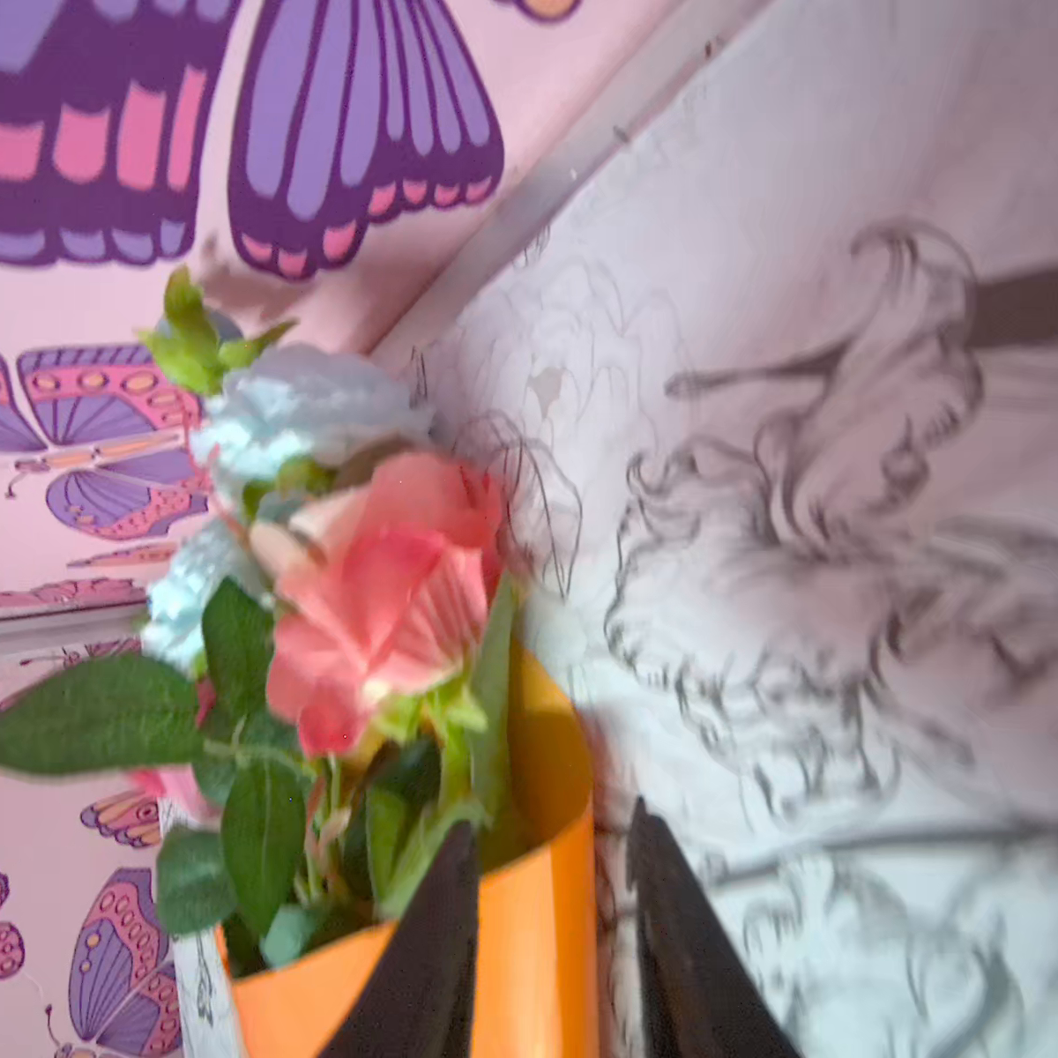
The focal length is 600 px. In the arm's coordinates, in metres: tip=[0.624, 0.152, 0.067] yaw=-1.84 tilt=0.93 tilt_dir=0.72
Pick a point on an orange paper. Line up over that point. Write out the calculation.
Orange paper: at (536, 960)
Going straight down, the gripper lands at: (715, 766)
Gap right in the picture ~ -0.033 m
Gap up in the picture ~ -0.045 m
Picture right, in the arm's axes = (cos(yaw), sin(yaw)) = (cos(-1.84), sin(-1.84)) = (-0.266, -0.964)
Picture up, in the arm's axes = (-sin(yaw), cos(yaw)) = (0.964, -0.266)
Move = gap right * picture right + gap up * picture up = -0.033 * (-0.266, -0.964) + (-0.045) * (0.964, -0.266) = (-0.035, 0.044) m
Goal = tip + move = (0.624, 0.152) + (-0.035, 0.044) = (0.589, 0.196) m
Distance to move = sqrt((-0.035)**2 + 0.044**2) = 0.056 m
Lined up before moving (within 0.02 m)? 0.056 >= 0.02, so no
